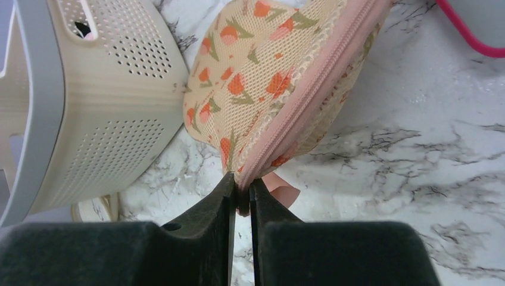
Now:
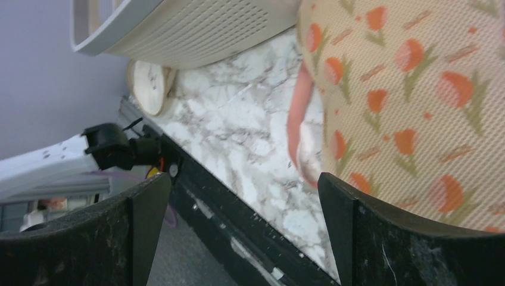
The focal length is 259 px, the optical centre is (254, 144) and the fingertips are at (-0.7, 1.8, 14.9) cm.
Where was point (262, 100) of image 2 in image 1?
[193, 187]
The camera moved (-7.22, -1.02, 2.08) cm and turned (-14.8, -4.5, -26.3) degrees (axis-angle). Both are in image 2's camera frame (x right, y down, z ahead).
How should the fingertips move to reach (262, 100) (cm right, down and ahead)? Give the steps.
Match in image 1: (193, 187)
Lens distortion: small
Corrected for the turn = (193, 187) rotated by (14.8, 4.5, 26.3) degrees = (216, 95)
Shift in x = 216 - 262 = -46 px
Pixels from centre = 216 - 254 = -38 px
Depth = (focal length × move right - pixels from centre × move ahead) / shift = (259 × (-7.22) - (-38) × 2.08) / (-46) = (-1869.98 - (-79.04)) / (-46) = -1790.94 / (-46) = 38.9 cm
Right of the camera = (x - centre x) × depth / focal length = (262 - 254) × 38.9 / 259 = 1.2 cm
Down from the camera = (y - centre y) × depth / focal length = (100 - 144) × 38.9 / 259 = -6.6 cm
From the fingertips = (right, down, depth) - fingertips = (1.2, -6.6, 38.9) - (-0.7, 1.8, 14.9) = (1.9, -8.4, 24.0) cm
Between the fingers? no
